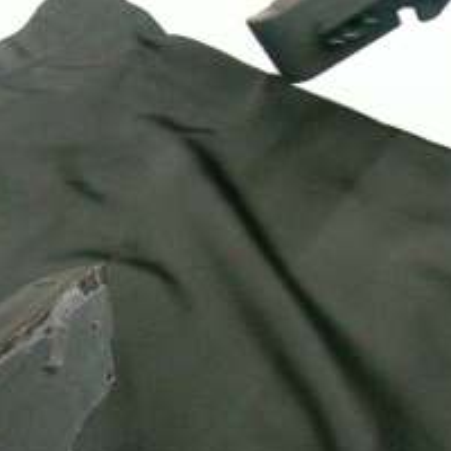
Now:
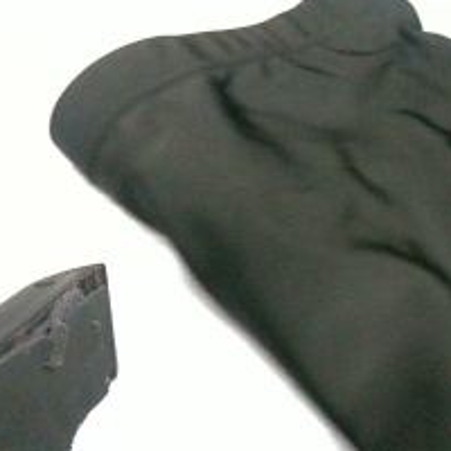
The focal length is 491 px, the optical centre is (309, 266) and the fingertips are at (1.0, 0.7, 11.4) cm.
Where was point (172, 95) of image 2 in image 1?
out of view
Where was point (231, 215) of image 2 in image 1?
out of view
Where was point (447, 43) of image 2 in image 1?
[190, 44]
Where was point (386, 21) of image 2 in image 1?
[121, 30]
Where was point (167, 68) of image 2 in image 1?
out of view
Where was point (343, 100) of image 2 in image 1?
[70, 116]
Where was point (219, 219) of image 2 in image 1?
out of view
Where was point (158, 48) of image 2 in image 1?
out of view
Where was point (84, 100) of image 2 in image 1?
out of view
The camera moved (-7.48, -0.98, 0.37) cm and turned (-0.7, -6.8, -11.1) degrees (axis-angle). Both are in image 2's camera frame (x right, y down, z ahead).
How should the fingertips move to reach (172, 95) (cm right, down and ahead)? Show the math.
Match in image 1: out of view, so can't triangulate
Depth ≈ 17.3 cm
Right of the camera = (x − centre x) × depth ÷ focal length = (172 − 309) × 17.3 ÷ 491 = -4.8 cm
Down from the camera = (y − centre y) × depth ÷ focal length = (95 − 266) × 17.3 ÷ 491 = -6.0 cm
From the fingertips = (right, down, depth) − fingertips = (-4.8, -6.0, 17.3) − (1.0, 0.7, 11.4) = (-5.8, -6.7, 5.9) cm
Would closing now pinch that exact spot? no
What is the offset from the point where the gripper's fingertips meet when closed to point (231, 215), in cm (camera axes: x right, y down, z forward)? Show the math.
Match in image 1: out of view, so can't triangulate
Depth ≈ 17.1 cm
Right of the camera = (x − centre x) × depth ÷ focal length = (231 − 309) × 17.1 ÷ 491 = -2.7 cm
Down from the camera = (y − centre y) × depth ÷ focal length = (215 − 266) × 17.1 ÷ 491 = -1.8 cm
From the fingertips = (right, down, depth) − fingertips = (-2.7, -1.8, 17.1) − (1.0, 0.7, 11.4) = (-3.7, -2.5, 5.7) cm
Would closing now pinch that exact spot? no
